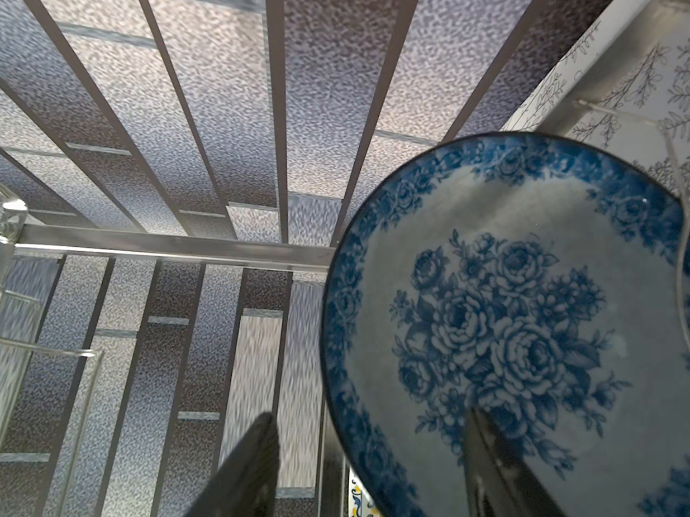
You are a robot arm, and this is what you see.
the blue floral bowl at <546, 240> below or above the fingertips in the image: Above.
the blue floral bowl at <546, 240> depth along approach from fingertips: 0.056 metres.
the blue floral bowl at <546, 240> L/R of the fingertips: Right.
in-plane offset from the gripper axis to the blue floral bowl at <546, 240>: Right 0.064 metres; up 0.020 metres.
